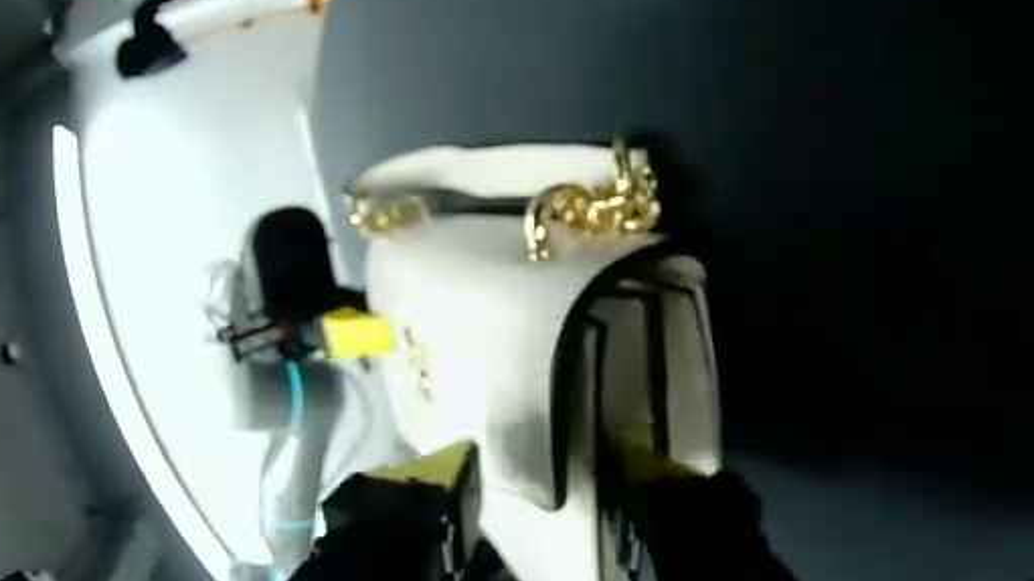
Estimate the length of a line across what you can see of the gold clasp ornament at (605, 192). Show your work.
True size ≈ 3.3 cm
Endpoints: (525, 216), (654, 178)
Size in pixels = √((654 − 525)² + (216 − 178)²) = 134 px
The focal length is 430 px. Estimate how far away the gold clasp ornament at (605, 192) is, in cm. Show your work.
Distance from the camera = focal length × true size / size in pixels = 430 × 3.3 / 134 = 10.6 cm
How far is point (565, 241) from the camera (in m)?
0.11
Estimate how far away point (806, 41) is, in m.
0.06
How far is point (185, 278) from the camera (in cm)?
191.0
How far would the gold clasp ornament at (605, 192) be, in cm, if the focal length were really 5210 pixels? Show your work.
Distance from the camera = focal length × true size / size in pixels = 5210 × 3.3 / 134 = 128.3 cm
